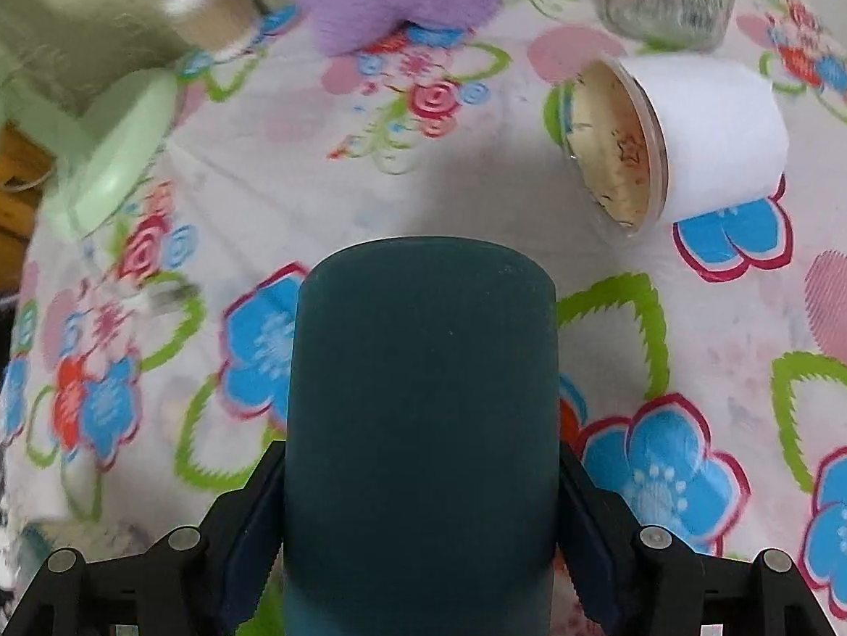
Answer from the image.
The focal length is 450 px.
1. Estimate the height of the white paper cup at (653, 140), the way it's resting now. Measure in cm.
Its top is 6.8 centimeters up.
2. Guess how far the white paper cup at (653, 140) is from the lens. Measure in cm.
Somewhere near 11.5 centimeters.
